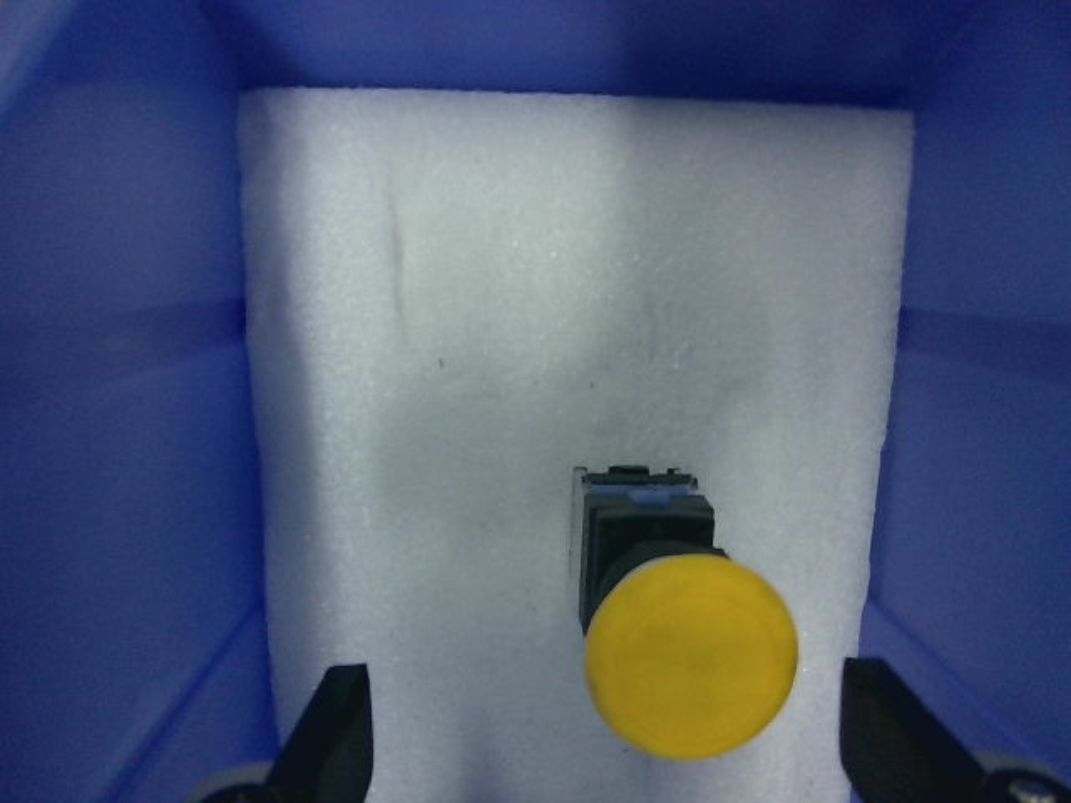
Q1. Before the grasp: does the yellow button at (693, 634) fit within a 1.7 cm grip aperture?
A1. no

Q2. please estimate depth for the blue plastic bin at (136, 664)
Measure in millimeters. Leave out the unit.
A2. 148

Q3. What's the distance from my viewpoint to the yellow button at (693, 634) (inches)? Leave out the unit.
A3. 5.3

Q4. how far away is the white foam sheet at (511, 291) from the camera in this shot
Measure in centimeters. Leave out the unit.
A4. 20.2

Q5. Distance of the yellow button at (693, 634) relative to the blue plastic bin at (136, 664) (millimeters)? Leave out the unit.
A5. 105

